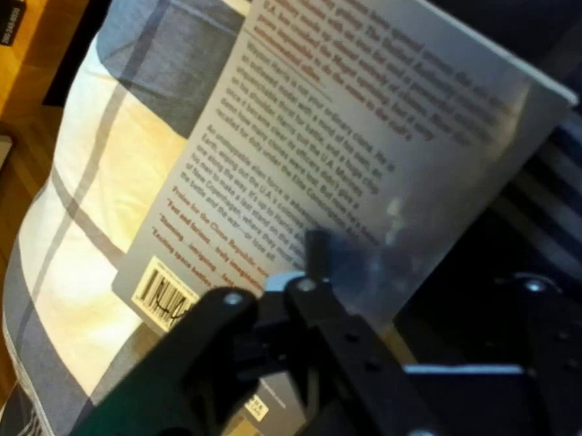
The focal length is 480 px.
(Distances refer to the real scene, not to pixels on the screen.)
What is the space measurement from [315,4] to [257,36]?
21 mm

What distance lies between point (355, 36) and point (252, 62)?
3.5cm

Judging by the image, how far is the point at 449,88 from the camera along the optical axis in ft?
0.418

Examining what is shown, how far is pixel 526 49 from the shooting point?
0.442ft

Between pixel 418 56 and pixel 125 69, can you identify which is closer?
pixel 418 56

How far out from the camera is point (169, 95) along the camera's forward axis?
0.210 meters

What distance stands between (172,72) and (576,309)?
175mm

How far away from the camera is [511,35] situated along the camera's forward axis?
13.6 centimetres

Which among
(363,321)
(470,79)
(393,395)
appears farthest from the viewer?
(470,79)

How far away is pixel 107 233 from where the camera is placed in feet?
0.797

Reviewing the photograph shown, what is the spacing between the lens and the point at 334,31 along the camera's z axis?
13.7 cm

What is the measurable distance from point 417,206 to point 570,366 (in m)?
0.061

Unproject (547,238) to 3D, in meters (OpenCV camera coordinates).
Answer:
(0.074, 0.006, 0.137)

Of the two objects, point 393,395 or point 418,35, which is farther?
point 418,35

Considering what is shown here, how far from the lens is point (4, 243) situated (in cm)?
193.0

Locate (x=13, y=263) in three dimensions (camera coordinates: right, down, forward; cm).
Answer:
(-19.7, 3.2, 34.5)

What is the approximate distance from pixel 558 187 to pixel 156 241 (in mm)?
140

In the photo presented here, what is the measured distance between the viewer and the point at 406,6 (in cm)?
12.8

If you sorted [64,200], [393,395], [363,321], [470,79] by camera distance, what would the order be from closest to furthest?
[393,395], [363,321], [470,79], [64,200]

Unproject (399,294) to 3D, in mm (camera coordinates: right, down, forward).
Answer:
(33, 24, 146)

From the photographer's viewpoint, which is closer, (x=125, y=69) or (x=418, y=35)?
(x=418, y=35)

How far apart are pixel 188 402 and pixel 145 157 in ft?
0.513

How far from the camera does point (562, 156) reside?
0.132m
